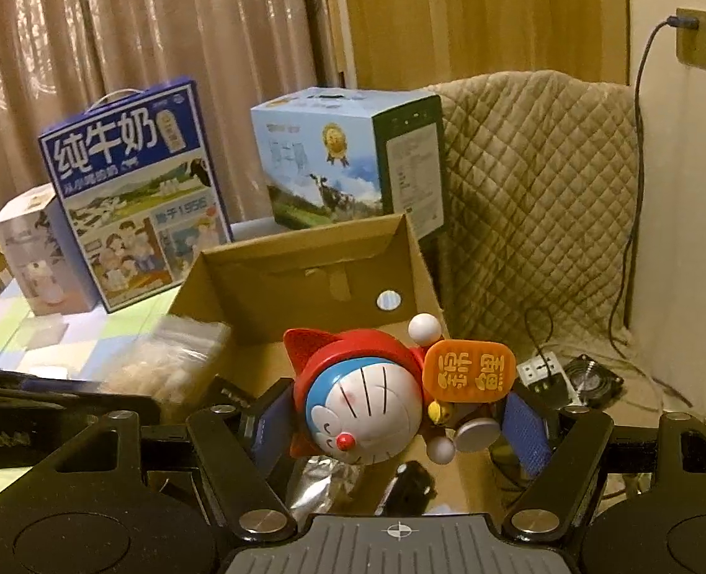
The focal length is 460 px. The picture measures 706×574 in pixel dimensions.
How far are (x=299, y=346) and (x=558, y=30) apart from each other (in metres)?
0.752

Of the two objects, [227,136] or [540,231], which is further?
[227,136]

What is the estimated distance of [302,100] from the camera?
63.4 cm

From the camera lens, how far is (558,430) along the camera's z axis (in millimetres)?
92

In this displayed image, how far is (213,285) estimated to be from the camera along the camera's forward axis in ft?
1.504

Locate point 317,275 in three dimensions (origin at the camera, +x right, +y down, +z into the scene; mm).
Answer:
(-35, -11, 459)

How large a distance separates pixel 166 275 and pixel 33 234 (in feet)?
0.716

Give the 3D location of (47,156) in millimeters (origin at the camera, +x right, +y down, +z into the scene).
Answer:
(-394, -160, 484)

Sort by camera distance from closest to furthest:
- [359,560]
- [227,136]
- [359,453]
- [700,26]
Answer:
1. [359,560]
2. [359,453]
3. [700,26]
4. [227,136]

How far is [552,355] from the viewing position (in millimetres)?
741

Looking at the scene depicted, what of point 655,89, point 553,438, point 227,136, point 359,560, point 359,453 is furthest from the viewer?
point 227,136

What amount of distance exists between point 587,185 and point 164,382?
29.59 inches

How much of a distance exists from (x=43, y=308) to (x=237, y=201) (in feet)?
3.335

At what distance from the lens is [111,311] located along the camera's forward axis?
0.616 m

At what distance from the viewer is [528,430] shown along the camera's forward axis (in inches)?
4.08

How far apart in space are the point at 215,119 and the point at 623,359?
1411mm

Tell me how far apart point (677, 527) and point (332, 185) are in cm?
57.7

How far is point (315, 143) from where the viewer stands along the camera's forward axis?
0.582 meters

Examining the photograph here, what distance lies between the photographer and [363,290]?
47.2 cm

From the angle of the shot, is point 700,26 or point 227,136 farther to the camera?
point 227,136

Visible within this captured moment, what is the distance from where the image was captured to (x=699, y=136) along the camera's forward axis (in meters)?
0.533

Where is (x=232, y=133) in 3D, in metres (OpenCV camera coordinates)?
(-0.415, -0.511, 1.480)

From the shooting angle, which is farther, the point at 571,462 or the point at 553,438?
the point at 553,438
